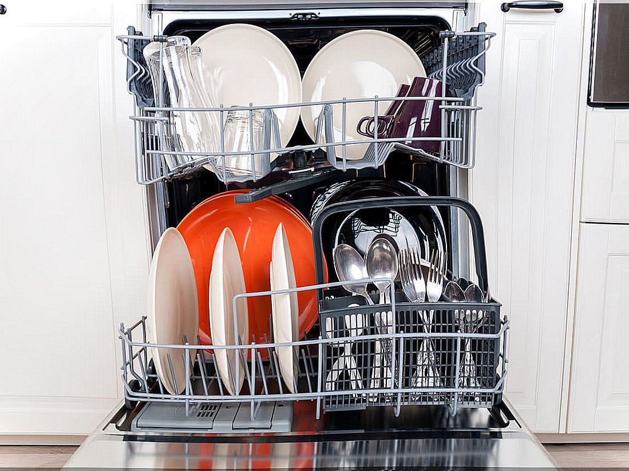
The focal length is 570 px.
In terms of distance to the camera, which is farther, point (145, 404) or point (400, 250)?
point (400, 250)

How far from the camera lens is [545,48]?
110 centimetres

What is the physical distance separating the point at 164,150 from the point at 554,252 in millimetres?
821

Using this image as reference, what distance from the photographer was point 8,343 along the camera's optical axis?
1.22m

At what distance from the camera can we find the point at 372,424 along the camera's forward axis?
739 mm

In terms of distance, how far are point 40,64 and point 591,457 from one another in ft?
4.57

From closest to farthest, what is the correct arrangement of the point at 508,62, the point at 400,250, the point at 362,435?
the point at 362,435 → the point at 400,250 → the point at 508,62

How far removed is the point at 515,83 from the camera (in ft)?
3.66

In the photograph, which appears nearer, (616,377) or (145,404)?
(145,404)

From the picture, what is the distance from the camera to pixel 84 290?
1190 mm

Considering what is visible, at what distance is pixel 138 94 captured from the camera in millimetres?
805

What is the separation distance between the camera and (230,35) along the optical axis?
939mm

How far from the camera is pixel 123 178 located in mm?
1154

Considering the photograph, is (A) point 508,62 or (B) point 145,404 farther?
(A) point 508,62

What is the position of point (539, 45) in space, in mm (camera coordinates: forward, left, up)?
(1104, -433, 367)

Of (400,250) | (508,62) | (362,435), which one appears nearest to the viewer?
(362,435)

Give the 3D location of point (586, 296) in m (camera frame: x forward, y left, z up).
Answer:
(1.19, -0.57, -0.13)

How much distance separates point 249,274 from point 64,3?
0.66m

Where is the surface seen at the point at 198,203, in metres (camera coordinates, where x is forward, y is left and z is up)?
(1.01, 0.21, 0.06)

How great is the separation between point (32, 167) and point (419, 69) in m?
0.79

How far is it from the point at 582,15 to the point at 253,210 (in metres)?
0.73

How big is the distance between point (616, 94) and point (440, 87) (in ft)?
1.79

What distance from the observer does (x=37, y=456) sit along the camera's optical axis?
4.06ft
